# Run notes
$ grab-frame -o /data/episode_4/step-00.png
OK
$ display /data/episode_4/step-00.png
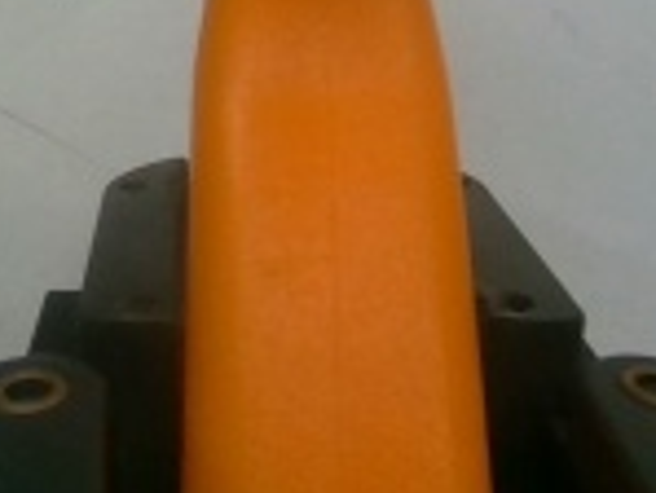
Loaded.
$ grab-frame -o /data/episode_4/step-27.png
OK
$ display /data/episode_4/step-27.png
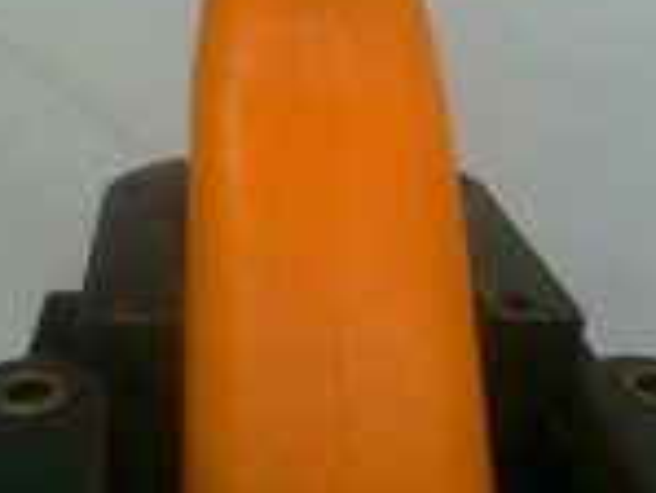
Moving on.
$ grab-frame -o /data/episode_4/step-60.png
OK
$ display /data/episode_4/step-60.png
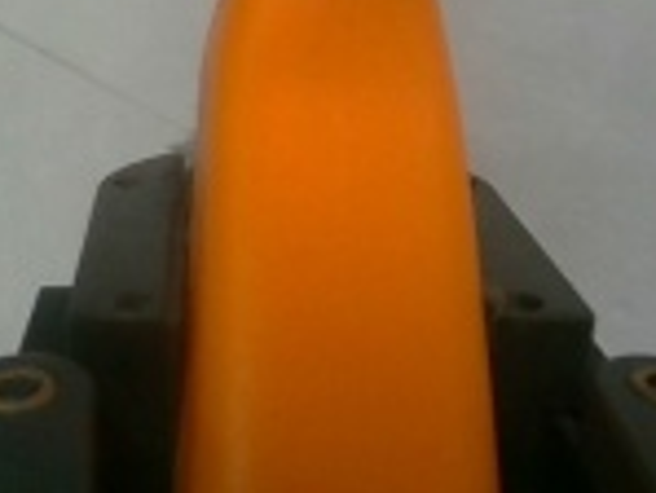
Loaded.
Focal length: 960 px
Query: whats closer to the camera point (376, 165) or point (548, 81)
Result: Point (376, 165).
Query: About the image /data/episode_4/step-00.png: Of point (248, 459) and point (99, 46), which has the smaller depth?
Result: Point (248, 459).
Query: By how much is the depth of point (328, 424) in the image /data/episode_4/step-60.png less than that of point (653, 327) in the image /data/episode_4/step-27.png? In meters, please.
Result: 0.131 m.
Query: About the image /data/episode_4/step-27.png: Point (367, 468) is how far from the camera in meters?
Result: Approximately 0.070 m.
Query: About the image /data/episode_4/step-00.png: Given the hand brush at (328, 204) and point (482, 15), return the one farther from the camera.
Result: Point (482, 15).
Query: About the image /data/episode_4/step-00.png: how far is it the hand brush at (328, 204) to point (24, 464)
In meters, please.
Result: Approximately 0.031 m.
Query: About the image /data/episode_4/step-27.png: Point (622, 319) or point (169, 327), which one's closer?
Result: Point (169, 327).
